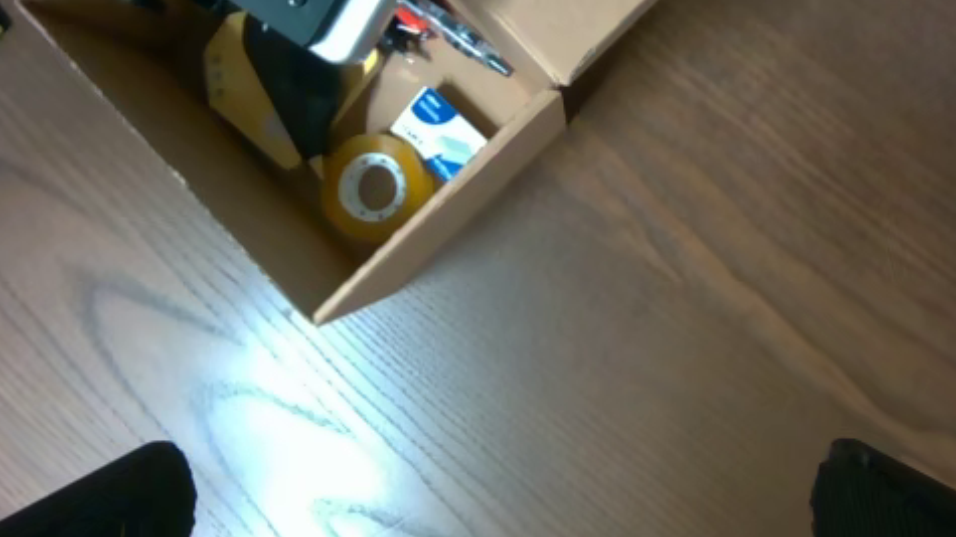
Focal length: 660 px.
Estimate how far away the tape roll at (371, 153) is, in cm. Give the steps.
Actual size ≈ 5.7 cm
Edge pixels: (333, 222), (410, 145)
Apparent size = √((410 - 333)² + (222 - 145)²) = 109 px
Depth = focal length · actual size / apparent size = 660 · 5.7 / 109 = 34.5 cm
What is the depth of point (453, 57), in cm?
34.1
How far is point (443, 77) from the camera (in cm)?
34.2
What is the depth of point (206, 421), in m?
0.38
